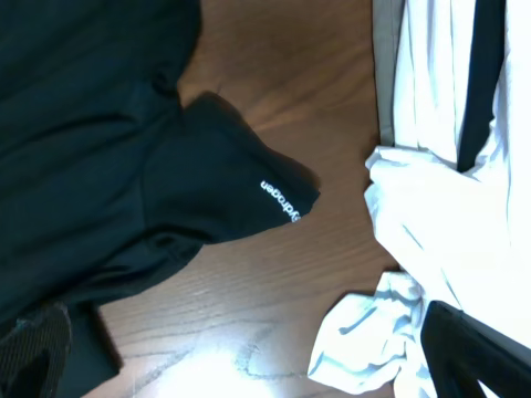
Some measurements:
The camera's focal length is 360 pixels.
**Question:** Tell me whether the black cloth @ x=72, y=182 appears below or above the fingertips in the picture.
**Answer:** above

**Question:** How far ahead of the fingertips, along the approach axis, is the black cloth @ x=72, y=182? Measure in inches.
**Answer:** 9.9

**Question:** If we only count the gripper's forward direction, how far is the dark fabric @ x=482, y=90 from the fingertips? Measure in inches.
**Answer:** 9.9

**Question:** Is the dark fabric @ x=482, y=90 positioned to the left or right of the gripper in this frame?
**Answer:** right

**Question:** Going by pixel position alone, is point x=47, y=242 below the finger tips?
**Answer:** no

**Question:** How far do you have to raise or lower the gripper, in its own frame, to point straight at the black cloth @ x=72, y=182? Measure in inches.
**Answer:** 2.4 down

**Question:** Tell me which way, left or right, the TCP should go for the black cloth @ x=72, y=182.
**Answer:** left

